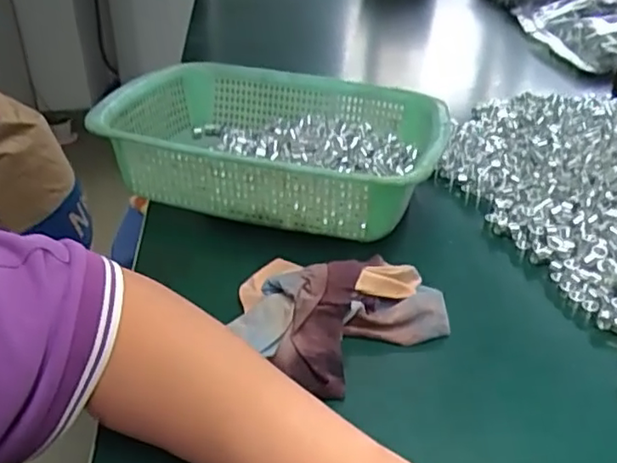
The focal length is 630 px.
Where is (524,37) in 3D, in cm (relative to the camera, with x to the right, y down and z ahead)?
(37.3, -33.5, 108.4)

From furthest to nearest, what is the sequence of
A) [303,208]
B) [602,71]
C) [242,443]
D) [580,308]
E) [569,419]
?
[602,71] > [303,208] > [580,308] > [569,419] > [242,443]

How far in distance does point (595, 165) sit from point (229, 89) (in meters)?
0.384

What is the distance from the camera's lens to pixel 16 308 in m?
0.292

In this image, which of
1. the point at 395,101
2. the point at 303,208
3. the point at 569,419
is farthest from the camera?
the point at 395,101

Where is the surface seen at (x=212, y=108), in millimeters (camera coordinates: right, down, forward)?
(-109, -140, 715)

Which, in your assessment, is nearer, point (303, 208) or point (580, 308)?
point (580, 308)

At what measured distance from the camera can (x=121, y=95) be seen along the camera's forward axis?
58.4 centimetres

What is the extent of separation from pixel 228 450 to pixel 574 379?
24.0cm

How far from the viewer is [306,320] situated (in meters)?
0.428

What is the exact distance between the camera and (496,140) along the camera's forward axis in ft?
2.191

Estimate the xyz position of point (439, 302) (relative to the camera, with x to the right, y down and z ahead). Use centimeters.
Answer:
(9.1, 4.9, 43.6)

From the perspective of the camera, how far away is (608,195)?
0.534m

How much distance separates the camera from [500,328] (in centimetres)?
45.9

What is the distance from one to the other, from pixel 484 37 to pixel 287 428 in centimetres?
121.3

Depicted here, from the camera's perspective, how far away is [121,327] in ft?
1.086

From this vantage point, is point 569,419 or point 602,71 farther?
point 602,71

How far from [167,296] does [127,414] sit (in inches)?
2.64

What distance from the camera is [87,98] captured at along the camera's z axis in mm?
2654

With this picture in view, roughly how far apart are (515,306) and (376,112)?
0.275 meters

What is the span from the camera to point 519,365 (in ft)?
1.388

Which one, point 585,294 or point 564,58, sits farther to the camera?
point 564,58

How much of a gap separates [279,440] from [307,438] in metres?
0.013
